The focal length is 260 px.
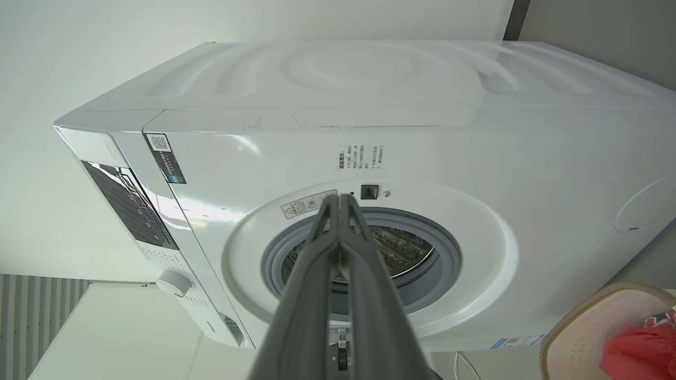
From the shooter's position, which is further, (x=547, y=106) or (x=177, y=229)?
(x=177, y=229)

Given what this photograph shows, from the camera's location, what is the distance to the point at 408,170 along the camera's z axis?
290 mm

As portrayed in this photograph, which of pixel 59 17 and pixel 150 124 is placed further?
pixel 59 17

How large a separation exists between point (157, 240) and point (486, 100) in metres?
0.493

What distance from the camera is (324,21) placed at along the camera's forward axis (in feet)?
2.334

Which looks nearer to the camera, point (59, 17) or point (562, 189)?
point (562, 189)

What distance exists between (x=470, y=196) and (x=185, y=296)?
20.99 inches

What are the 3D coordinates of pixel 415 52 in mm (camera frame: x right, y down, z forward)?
(170, -284, 551)

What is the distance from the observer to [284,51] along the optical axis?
1.810ft

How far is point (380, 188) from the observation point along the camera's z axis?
13.04 inches

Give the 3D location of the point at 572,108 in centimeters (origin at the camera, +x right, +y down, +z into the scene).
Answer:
(27.4, -9.0, 29.3)

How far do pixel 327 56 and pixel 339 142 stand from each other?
320mm

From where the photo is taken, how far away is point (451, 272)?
17.59 inches

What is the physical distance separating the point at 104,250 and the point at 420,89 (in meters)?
1.589

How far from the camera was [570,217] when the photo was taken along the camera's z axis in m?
0.338

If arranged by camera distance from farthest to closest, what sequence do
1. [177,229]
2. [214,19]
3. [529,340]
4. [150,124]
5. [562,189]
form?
[214,19] → [529,340] → [177,229] → [562,189] → [150,124]

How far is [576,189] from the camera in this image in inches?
12.14

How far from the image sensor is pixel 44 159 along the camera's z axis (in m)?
0.917

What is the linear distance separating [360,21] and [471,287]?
27.85 inches

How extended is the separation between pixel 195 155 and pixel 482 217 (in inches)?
14.72

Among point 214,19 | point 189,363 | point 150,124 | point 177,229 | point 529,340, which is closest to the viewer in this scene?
point 150,124

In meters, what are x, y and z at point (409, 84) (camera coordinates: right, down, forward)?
(0.103, -0.144, 0.368)

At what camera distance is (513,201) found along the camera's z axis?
0.319 meters
